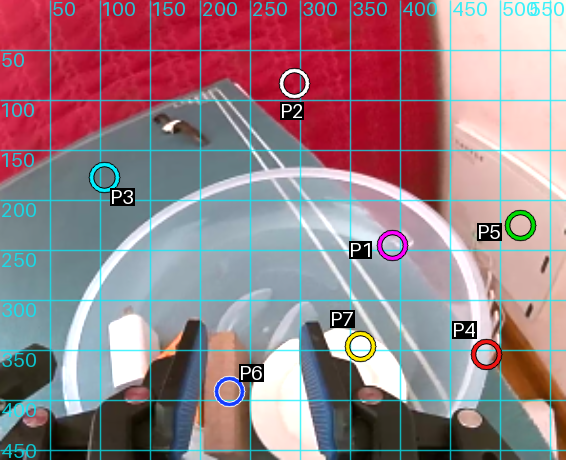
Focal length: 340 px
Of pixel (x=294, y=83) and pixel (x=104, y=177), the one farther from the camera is pixel (x=294, y=83).
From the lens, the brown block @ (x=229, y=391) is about 13 cm away.
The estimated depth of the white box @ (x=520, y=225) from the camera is 64 cm.
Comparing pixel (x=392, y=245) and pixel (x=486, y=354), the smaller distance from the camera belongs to pixel (x=486, y=354).
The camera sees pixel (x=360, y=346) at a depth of 15 cm.
